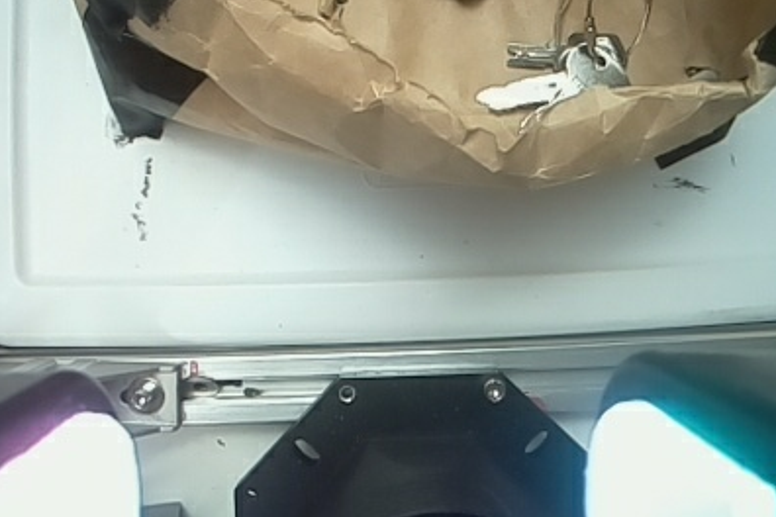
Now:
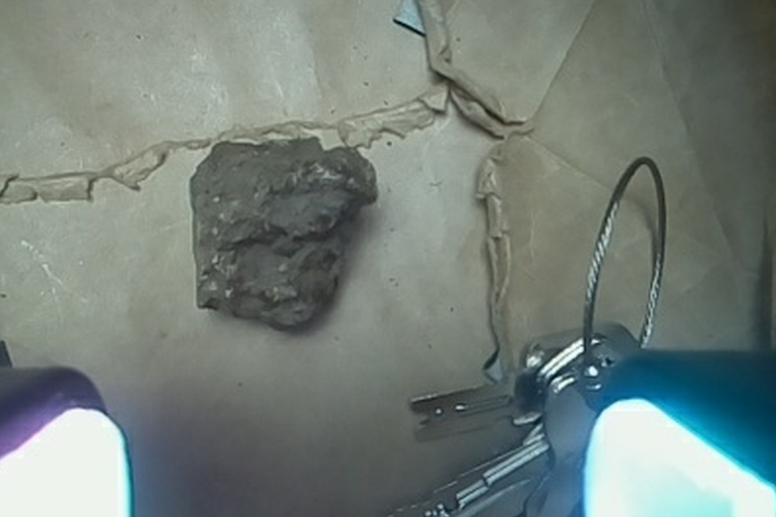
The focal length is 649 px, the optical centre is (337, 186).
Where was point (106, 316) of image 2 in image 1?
out of view
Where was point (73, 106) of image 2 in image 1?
out of view
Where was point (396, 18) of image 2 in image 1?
out of view
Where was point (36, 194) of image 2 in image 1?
out of view
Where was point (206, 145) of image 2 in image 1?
out of view
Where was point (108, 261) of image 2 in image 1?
out of view
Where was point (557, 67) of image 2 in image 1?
out of view
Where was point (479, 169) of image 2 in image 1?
out of view
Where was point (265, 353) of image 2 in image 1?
[449, 8]
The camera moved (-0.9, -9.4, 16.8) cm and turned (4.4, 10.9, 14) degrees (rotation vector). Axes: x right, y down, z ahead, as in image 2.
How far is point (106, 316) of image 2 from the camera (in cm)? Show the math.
Same point in image 1: out of view, so can't triangulate
Estimated depth ≈ 12.5 cm
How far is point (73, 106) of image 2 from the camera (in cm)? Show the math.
Same point in image 1: out of view, so can't triangulate
Estimated depth ≈ 13.0 cm
